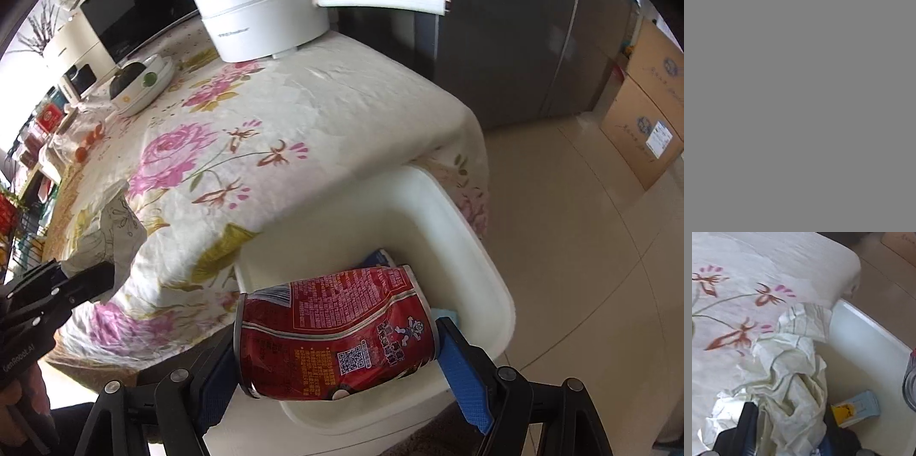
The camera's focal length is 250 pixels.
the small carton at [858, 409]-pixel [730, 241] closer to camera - Pixel [730, 241].
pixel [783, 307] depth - 25.7 centimeters.
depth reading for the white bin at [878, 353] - 39.3 centimeters.
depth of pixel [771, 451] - 10.6 centimeters.
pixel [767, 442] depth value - 10.4 centimeters.
